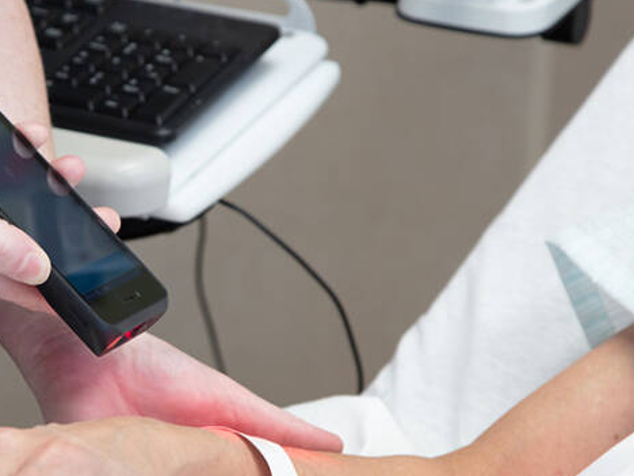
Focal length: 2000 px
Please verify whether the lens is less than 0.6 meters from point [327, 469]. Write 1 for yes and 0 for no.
0
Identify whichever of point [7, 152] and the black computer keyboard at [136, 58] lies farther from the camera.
The black computer keyboard at [136, 58]
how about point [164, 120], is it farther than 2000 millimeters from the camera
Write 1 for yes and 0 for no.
0
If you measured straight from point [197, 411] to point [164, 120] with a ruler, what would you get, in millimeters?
294 millimeters
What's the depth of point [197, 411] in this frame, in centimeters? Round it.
139 centimeters
